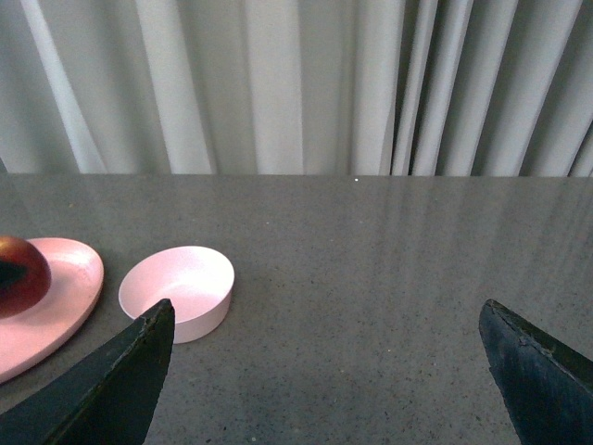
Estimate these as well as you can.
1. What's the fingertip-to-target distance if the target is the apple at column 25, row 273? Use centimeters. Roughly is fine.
About 40 cm straight-line.
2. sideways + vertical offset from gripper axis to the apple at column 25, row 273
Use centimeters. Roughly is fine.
You'd move 29 cm left and 16 cm down.
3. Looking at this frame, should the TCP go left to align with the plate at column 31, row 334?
Yes.
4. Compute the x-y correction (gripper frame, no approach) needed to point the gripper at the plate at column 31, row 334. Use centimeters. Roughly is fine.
Go 29 cm left and 22 cm down.
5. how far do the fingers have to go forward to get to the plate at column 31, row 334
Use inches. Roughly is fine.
Approx. 8 in.
